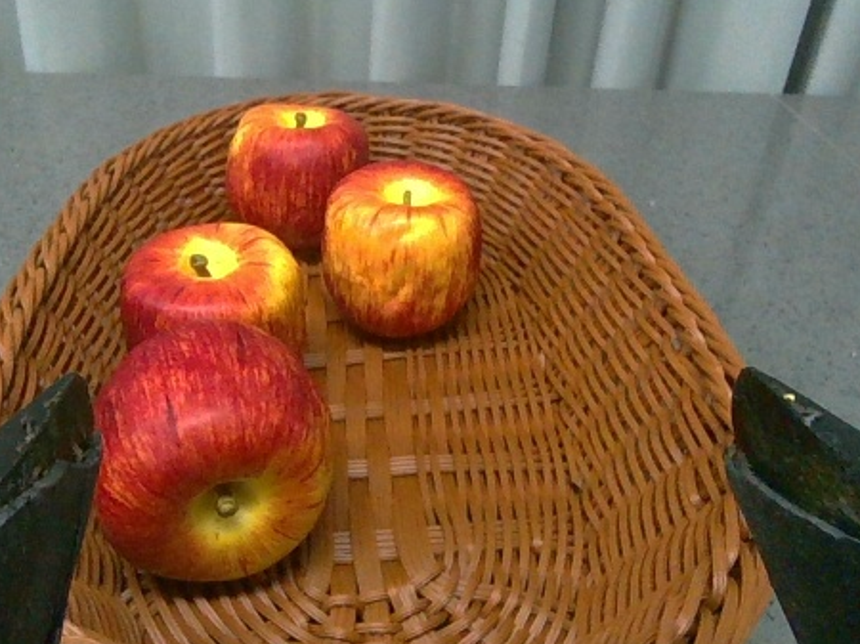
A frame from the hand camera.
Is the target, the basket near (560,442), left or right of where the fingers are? right
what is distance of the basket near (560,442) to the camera 10.9 inches
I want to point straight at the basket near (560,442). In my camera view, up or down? down
